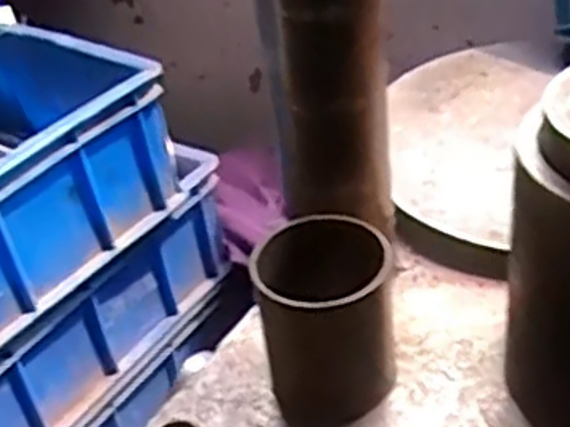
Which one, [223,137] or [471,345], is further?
[223,137]

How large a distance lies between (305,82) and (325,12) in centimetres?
3.9

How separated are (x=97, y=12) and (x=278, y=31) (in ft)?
2.95

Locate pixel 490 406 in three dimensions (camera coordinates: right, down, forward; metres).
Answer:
(0.109, 0.102, 0.487)

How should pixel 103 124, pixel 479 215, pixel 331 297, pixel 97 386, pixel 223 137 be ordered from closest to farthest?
pixel 331 297 < pixel 479 215 < pixel 103 124 < pixel 97 386 < pixel 223 137

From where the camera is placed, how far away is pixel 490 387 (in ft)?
1.63

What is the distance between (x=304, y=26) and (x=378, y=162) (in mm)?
95

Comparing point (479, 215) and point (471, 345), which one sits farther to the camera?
point (479, 215)

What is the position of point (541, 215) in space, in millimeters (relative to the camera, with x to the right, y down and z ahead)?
(121, 1, 434)

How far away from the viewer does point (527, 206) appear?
1.422 ft

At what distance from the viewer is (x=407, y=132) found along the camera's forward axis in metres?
0.66

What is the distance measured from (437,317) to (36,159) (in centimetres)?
38.7

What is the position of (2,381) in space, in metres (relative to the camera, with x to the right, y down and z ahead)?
(-0.237, 0.142, 0.816)

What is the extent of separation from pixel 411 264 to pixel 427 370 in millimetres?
87

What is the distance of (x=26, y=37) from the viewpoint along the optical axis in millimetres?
953

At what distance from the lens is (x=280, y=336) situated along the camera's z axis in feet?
1.50

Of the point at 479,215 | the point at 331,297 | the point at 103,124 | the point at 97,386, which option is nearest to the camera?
the point at 331,297

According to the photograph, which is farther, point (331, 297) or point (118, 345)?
point (118, 345)

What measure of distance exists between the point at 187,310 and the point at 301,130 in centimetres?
54.9

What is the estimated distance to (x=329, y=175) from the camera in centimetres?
50.7

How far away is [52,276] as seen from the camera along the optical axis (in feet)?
2.72

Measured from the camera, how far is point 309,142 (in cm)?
50.1

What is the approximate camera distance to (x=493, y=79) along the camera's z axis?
2.320ft
